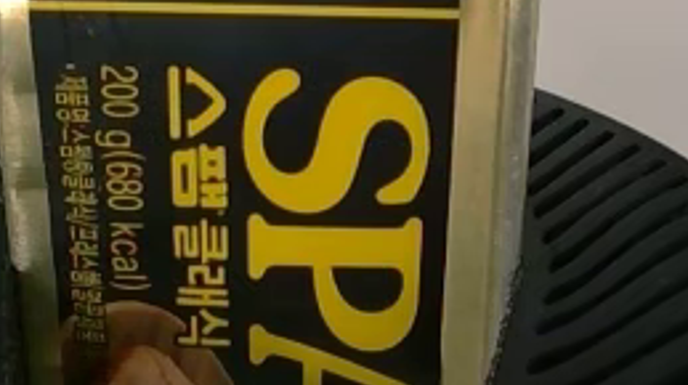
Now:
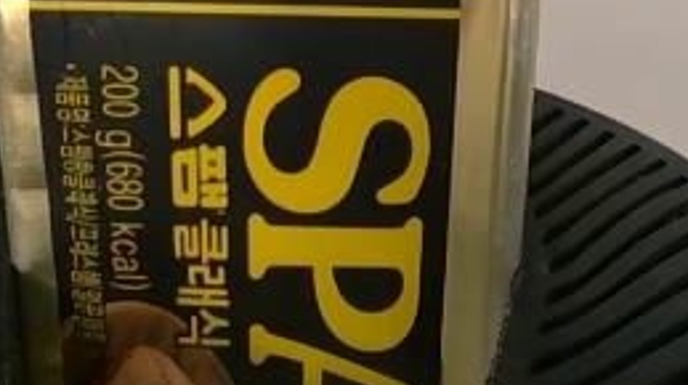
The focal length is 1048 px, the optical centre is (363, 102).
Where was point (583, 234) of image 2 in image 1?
on the gripper
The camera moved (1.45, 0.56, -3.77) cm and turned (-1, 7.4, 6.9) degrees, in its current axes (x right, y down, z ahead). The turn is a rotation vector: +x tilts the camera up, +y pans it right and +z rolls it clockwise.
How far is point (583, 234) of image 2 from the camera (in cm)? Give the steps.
Same point in image 1: it moves with the camera, so can't triangulate
Depth by eye: about 9.3 cm
